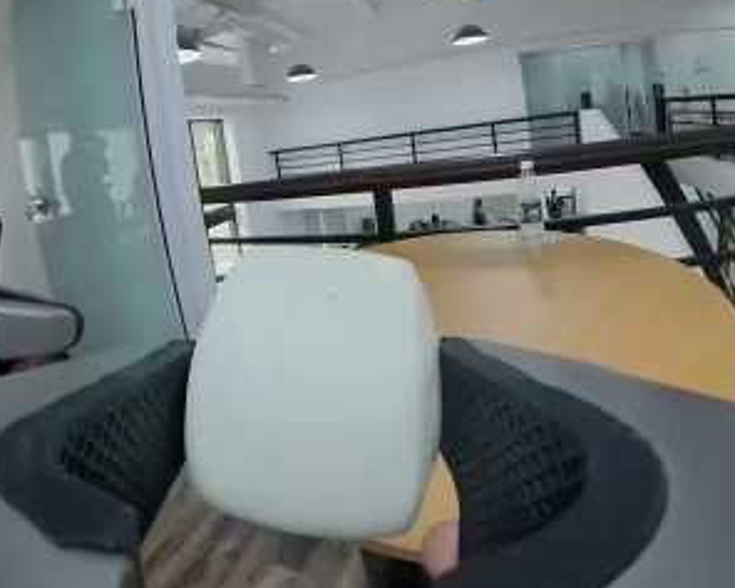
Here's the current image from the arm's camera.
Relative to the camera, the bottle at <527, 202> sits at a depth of 1.011 metres.
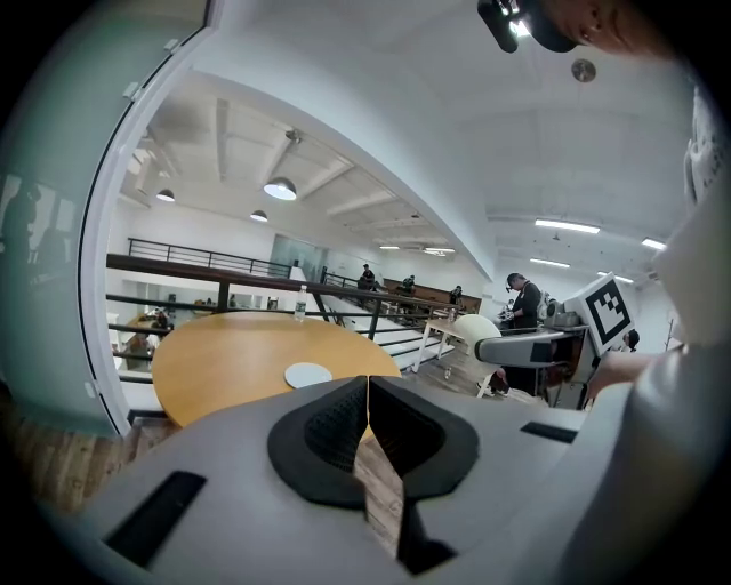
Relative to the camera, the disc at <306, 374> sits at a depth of 0.552 metres.
